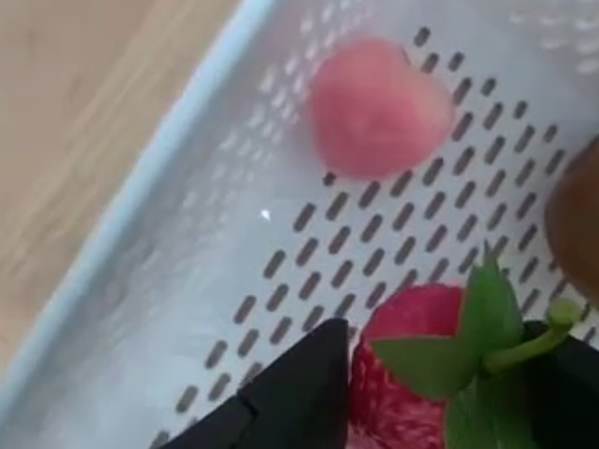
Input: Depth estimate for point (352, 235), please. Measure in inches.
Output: 6.2 inches
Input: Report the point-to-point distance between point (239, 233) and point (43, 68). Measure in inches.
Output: 2.5 inches
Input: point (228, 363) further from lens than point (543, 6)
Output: Yes
